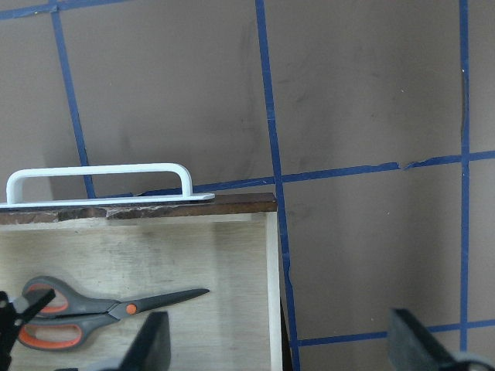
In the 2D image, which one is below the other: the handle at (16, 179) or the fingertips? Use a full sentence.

The fingertips appear below the handle at (16, 179) in the 2D image.

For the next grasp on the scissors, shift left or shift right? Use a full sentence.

From the hand's current position, the scissors is to the left.

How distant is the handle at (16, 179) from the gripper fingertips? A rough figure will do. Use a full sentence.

The straight-line distance between the gripper tips and the handle at (16, 179) is 28 cm.

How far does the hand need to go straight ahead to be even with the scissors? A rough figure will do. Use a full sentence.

Along the gripper's pointing direction, the scissors lies ahead of the fingertips by 19 cm.

